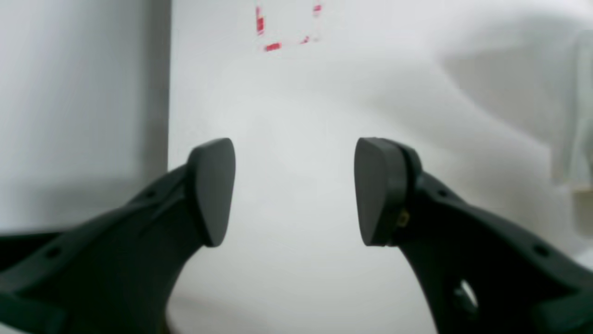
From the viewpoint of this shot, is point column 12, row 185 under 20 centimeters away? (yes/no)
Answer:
No.
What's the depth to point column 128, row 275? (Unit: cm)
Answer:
It's about 6.3 centimeters away.
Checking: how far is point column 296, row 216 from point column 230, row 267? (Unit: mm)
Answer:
Looks like 107 millimeters.
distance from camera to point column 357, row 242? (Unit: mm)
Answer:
That's 259 millimeters.
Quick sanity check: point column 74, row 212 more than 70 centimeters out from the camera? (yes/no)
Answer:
No.
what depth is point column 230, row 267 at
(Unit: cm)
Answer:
The depth is 30.6 centimeters.
